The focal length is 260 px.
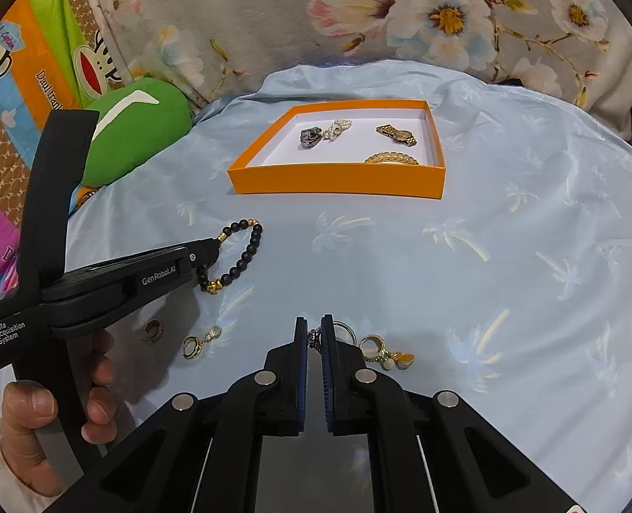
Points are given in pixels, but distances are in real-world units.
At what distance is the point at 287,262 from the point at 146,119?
55.3 cm

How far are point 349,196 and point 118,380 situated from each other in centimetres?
24.5

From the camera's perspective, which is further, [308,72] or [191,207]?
[308,72]

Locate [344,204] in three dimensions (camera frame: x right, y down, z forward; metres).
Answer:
(0.024, -0.045, 0.224)

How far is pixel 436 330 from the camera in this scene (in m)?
0.13

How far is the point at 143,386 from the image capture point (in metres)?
0.14

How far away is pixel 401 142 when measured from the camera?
28.6cm

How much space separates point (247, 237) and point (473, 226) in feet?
0.60

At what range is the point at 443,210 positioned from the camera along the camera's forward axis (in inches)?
7.75

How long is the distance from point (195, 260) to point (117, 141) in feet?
1.71

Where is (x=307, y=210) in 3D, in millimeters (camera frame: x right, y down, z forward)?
(-7, -39, 226)

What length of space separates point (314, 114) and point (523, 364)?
1.331ft

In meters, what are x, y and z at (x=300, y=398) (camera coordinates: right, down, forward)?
(-0.005, 0.043, 0.072)

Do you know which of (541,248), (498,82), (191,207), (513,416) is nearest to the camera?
(513,416)

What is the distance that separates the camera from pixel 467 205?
196 mm

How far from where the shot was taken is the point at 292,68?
426mm

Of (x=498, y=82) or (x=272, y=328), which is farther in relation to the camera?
(x=498, y=82)

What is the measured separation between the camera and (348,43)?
0.39m

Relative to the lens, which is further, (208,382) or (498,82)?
(498,82)

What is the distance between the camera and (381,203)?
0.22 meters

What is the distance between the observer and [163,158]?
16.55 inches

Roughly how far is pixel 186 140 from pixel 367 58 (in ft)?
1.30

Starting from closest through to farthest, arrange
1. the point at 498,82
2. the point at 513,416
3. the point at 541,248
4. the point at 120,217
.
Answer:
the point at 513,416 → the point at 541,248 → the point at 120,217 → the point at 498,82
